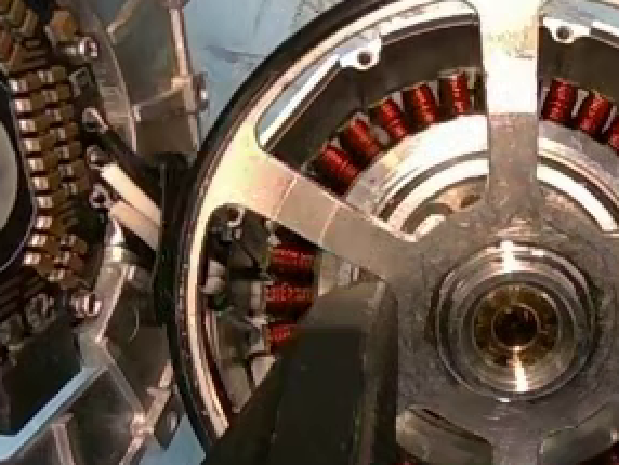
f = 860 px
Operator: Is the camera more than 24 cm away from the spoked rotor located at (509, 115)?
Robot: no
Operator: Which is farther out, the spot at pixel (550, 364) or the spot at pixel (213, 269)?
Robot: the spot at pixel (213, 269)
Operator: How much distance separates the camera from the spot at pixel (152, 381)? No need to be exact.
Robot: 13 cm
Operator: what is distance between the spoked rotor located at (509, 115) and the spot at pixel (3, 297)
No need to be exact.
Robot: 6 cm
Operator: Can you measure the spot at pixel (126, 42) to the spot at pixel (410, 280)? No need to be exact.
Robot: 5 cm
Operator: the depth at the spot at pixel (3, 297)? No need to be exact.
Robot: 10 cm
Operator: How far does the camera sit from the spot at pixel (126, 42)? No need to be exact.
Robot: 12 cm
